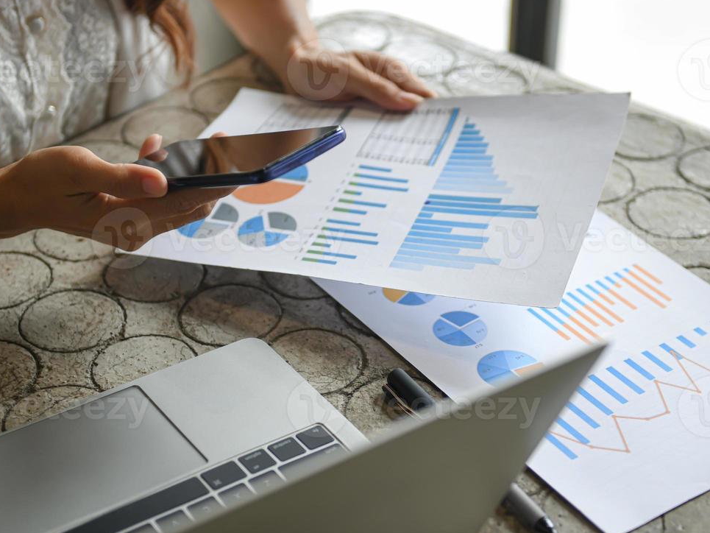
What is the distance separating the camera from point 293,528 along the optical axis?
0.40m

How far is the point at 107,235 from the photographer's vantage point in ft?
2.28

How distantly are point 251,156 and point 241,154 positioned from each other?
0.04ft

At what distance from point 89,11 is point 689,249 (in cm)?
62

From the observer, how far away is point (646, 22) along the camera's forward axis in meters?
1.61

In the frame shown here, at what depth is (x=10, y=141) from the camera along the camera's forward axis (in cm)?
86

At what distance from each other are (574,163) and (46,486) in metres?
0.48

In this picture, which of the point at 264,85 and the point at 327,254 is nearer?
the point at 327,254

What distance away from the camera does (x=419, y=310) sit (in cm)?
68

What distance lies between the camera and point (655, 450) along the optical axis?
1.85 ft

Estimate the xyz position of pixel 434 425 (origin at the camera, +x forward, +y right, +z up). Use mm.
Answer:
(386, 34, -68)

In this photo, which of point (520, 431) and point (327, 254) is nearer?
point (520, 431)

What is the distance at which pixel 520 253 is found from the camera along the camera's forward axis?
2.21 feet

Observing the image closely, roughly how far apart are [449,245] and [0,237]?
0.36 meters

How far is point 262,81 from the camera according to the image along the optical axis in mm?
979

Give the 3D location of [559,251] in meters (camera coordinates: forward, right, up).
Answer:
(0.67, 0.15, 0.01)

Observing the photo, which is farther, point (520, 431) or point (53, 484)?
point (53, 484)

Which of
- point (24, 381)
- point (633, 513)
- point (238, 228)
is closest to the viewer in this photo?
point (633, 513)

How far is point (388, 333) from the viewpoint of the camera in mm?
659

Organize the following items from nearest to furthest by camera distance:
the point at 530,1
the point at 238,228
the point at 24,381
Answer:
1. the point at 24,381
2. the point at 238,228
3. the point at 530,1

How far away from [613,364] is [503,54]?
0.50 meters

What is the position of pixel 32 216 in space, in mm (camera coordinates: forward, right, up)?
(678, -242, 37)

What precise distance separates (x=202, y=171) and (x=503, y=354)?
26 cm
